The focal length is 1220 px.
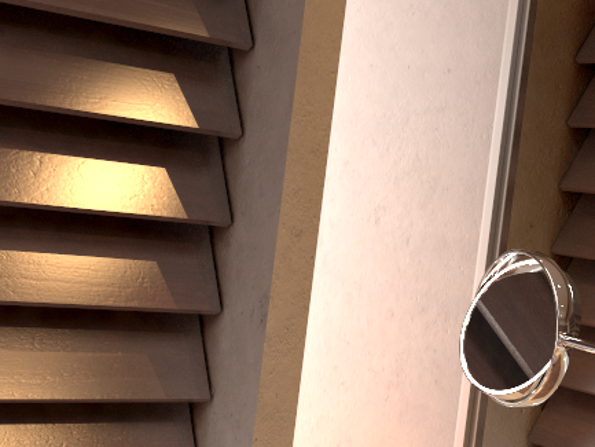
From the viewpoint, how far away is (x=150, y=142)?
258 cm

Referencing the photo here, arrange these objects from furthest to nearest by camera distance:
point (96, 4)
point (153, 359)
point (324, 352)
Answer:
1. point (324, 352)
2. point (153, 359)
3. point (96, 4)

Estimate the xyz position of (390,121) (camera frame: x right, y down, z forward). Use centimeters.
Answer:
(25, -27, 327)

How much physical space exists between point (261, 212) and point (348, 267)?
747mm

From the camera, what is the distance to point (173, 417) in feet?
8.73

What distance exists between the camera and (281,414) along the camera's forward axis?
2516 millimetres

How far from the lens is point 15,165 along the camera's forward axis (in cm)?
238

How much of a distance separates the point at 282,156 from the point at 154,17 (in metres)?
0.38

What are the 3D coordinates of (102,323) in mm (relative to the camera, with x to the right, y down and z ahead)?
(-404, 209, 2554)

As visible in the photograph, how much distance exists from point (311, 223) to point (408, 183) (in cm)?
86

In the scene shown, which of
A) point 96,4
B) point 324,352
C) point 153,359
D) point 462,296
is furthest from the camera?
point 462,296

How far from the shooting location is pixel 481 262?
349cm

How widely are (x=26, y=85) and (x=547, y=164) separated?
1739mm

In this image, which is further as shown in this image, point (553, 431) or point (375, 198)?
point (553, 431)

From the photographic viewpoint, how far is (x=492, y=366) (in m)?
1.42

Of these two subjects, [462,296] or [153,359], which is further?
[462,296]

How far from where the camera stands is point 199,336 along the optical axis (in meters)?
2.67

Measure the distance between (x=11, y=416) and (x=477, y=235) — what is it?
5.00 ft

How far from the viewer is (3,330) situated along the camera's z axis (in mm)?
2427

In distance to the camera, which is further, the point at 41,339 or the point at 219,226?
the point at 219,226

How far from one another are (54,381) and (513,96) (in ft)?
5.46

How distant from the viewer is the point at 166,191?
255 cm

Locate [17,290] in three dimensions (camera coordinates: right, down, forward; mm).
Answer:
(-538, 130, 2374)
